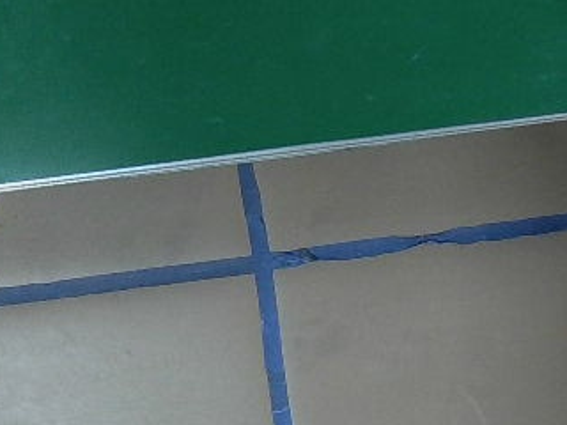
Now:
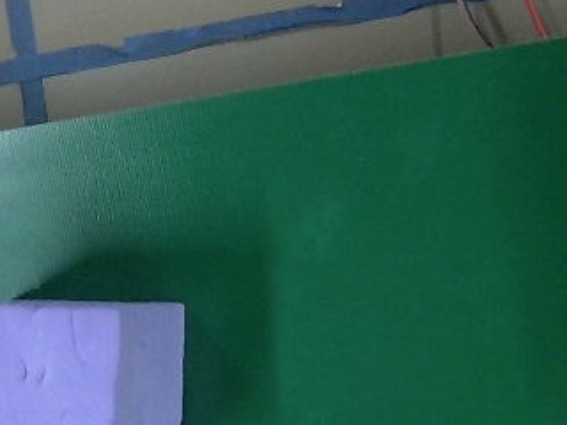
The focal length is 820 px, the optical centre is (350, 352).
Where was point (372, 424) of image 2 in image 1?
[493, 35]
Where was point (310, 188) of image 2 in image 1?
out of view
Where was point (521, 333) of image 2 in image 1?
out of view
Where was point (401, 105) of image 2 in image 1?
out of view
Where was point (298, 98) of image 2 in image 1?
out of view
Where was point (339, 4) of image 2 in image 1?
out of view
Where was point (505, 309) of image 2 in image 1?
out of view
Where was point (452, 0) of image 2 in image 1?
out of view
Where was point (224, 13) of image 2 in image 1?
out of view
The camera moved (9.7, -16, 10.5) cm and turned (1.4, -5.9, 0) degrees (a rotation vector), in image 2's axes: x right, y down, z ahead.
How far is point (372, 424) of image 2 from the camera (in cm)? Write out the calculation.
In image 1: (493, 35)
Lens distortion: small
Corrected for the turn = (493, 35) rotated by (-1.4, 5.9, 0) degrees = (580, 51)
Parallax in y = 51 - 424 = -373 px
Pixels from centre = 51 - 352 = -301 px
Depth = (focal length × move down - pixels from centre × move ahead) / parallax = (820 × (-16) - (-301) × 10.5) / (-373) = (-13120 - (-3160.5)) / (-373) = -9959.5 / (-373) = 26.7 cm
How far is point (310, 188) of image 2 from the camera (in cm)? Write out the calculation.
In image 1: out of view, so can't triangulate
Depth by eye ≈ 26.1 cm
